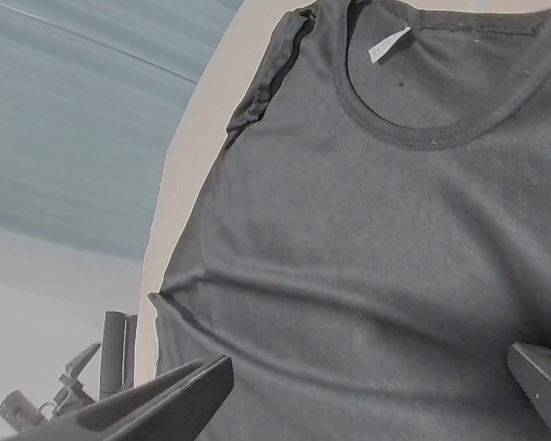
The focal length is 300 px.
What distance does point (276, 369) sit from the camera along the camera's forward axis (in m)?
0.186

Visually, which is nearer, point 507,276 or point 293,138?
point 507,276

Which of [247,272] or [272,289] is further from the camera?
[247,272]

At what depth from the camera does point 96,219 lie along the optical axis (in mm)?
2282

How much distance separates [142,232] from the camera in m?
2.506

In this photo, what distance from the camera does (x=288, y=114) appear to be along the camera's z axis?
26.3 centimetres

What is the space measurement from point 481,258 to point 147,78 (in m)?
1.836

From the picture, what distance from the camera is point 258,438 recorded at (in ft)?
0.620

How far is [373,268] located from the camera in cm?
13.1

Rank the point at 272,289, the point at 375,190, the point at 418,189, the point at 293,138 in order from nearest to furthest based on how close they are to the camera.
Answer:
the point at 418,189 < the point at 375,190 < the point at 272,289 < the point at 293,138

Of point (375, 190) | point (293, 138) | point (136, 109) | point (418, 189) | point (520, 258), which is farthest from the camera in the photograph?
point (136, 109)

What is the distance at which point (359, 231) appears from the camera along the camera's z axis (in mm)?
145

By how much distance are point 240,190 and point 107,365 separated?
215.8cm

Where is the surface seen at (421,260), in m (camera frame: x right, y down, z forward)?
(0.056, 0.016, 0.108)

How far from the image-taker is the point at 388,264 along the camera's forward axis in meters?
0.123

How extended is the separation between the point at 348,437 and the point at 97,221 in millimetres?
2615

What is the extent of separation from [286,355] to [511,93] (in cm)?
18.1

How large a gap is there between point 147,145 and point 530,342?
2096 millimetres

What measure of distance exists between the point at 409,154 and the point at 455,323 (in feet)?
0.255

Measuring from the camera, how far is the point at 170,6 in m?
1.280

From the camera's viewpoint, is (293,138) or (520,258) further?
(293,138)

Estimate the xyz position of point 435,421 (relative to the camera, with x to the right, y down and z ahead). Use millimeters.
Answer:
(52, 73, 86)

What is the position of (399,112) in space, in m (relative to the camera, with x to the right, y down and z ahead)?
(0.062, -0.056, 0.140)
